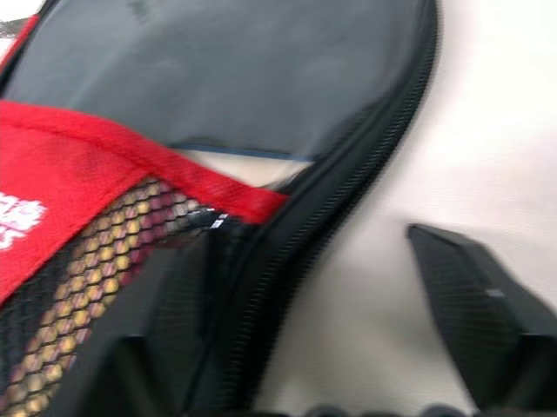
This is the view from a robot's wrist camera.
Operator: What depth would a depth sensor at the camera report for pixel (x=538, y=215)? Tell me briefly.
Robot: 4.1 inches from the camera.
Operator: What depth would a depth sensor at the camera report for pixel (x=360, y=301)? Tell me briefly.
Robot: 4.0 inches from the camera.
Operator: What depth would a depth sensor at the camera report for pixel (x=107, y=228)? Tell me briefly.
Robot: 4.1 inches from the camera.
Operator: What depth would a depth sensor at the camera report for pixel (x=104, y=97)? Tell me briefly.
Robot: 5.3 inches from the camera.
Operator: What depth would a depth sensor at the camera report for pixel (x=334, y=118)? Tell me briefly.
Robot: 4.3 inches from the camera.
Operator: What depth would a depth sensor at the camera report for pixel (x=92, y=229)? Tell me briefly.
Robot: 4.1 inches from the camera.
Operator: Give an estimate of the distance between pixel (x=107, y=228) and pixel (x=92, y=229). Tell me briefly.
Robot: Best guess: 0.2 inches.
